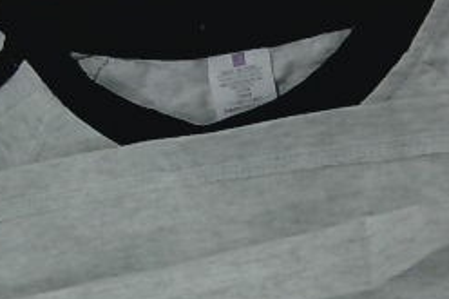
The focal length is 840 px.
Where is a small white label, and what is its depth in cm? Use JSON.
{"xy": [243, 84], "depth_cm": 33.2}
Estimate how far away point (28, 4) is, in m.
0.356
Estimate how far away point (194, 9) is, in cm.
33.5
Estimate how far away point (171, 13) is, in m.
0.338
